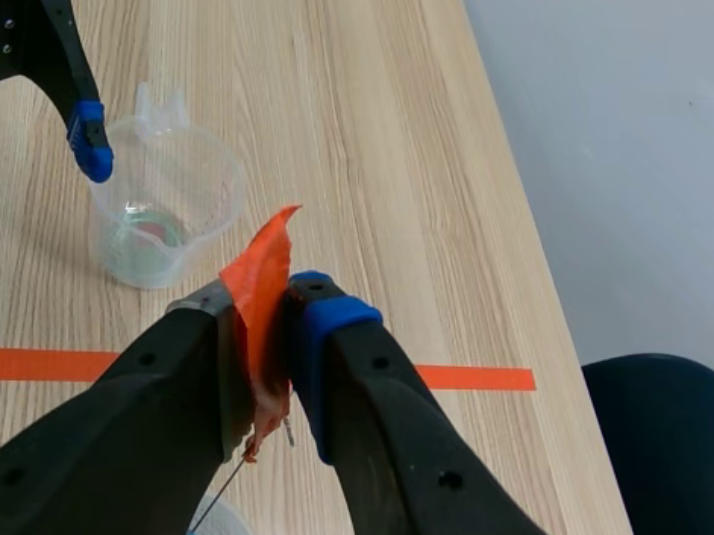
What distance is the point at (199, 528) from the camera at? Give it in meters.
Roughly 0.323 m from the viewpoint.
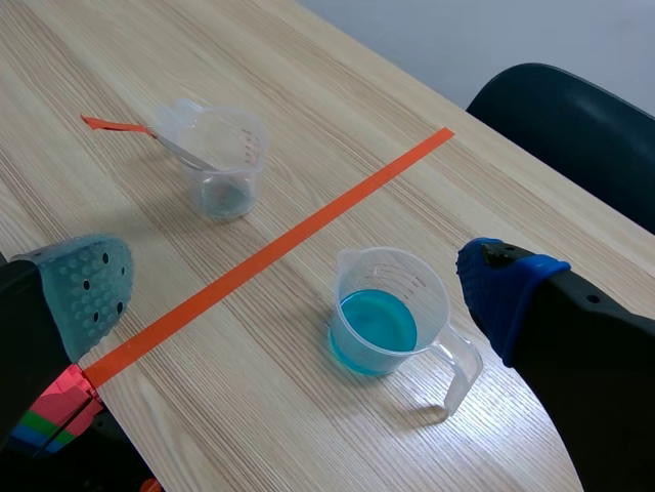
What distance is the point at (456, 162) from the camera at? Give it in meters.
Roughly 0.558 m from the viewpoint.
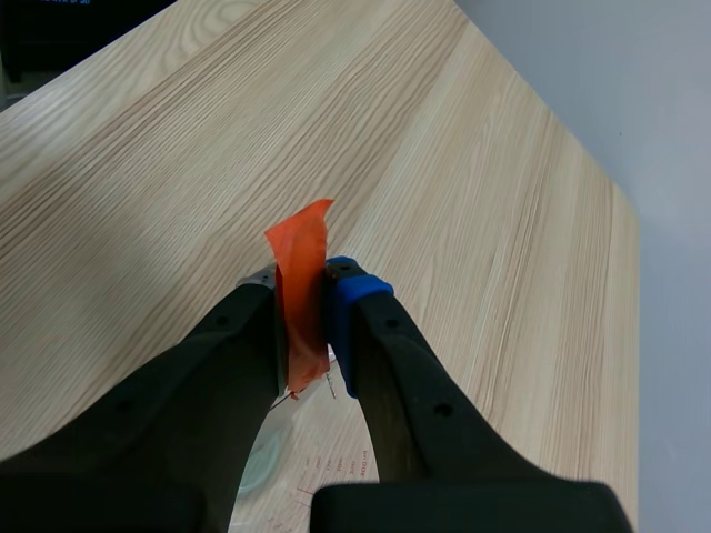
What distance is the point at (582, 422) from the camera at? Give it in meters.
Roughly 0.423 m from the viewpoint.
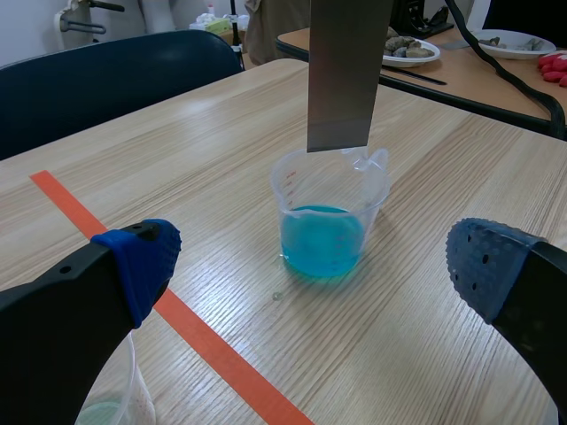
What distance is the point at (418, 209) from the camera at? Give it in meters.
Roughly 0.381 m from the viewpoint.
